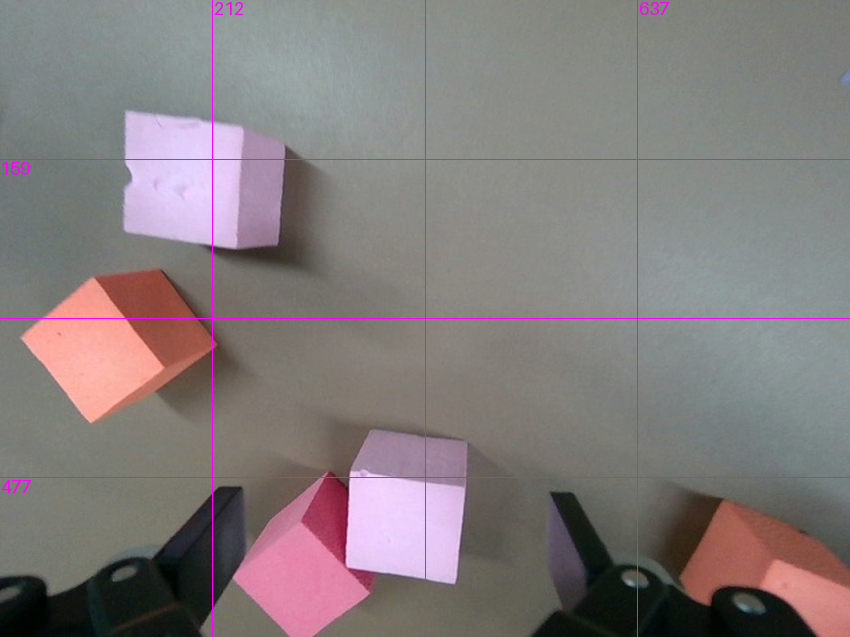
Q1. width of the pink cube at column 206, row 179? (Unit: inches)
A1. 3.1

